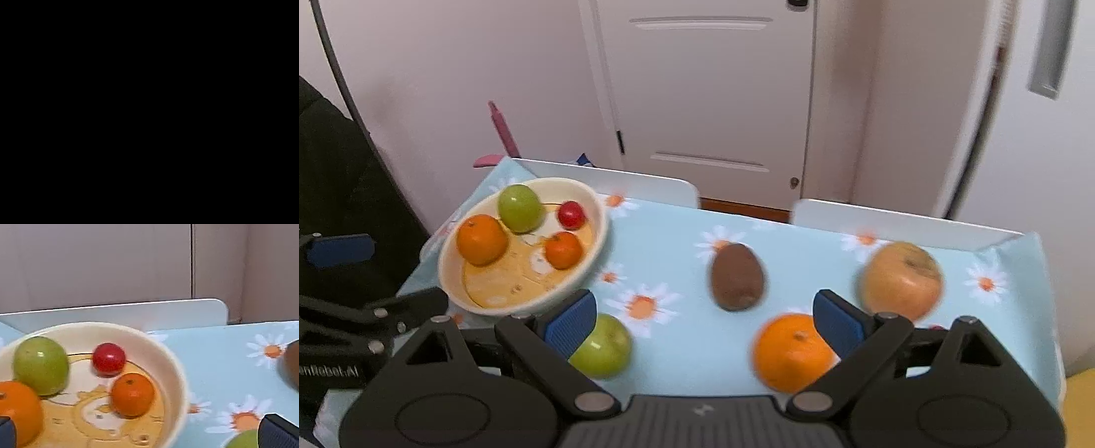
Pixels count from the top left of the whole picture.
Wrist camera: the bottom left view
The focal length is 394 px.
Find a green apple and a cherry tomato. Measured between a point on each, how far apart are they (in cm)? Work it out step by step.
Green apple: pixel (41, 364), depth ≈ 33.5 cm
Cherry tomato: pixel (109, 358), depth ≈ 36.5 cm
Offset in the image plane ≈ 5.8 cm
Depth offset = 36.5 - 33.5 = 3.0 cm
Distance = √(offset in the image plane² + depth offset²) = √(5.8² + 3.0²) = 6.5 cm
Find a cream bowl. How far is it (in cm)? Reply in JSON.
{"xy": [172, 378], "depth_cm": 33.9}
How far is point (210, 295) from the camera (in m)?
1.44
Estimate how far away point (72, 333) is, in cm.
39.8
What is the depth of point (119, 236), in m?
1.28
